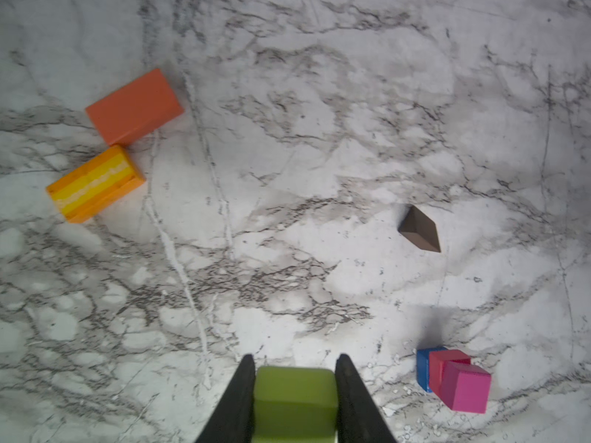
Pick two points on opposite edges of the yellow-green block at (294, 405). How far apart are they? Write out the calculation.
Real span ≈ 2.4 cm
Opposite edges: (253, 404), (337, 407)
Span in pixels = √((337 - 253)² + (407 - 404)²) = 84 px
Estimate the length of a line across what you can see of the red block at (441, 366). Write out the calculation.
Real span ≈ 3.6 cm
Opposite edges: (429, 380), (457, 349)
Span in pixels = √((457 - 429)² + (380 - 349)²) = 42 px
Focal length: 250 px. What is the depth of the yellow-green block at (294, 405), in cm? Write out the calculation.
Depth = focal length · real span / span in pixels = 250 · 2.4 / 84 = 7.1 cm
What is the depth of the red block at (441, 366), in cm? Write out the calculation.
Depth = focal length · real span / span in pixels = 250 · 3.6 / 42 = 21.4 cm
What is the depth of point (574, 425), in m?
0.264
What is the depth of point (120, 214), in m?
0.198
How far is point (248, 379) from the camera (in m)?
0.079
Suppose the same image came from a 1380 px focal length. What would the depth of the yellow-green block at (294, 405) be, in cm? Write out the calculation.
Depth = focal length · real span / span in pixels = 1380 · 2.4 / 84 = 39.4 cm
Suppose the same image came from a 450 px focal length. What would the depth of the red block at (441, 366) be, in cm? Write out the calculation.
Depth = focal length · real span / span in pixels = 450 · 3.6 / 42 = 38.6 cm
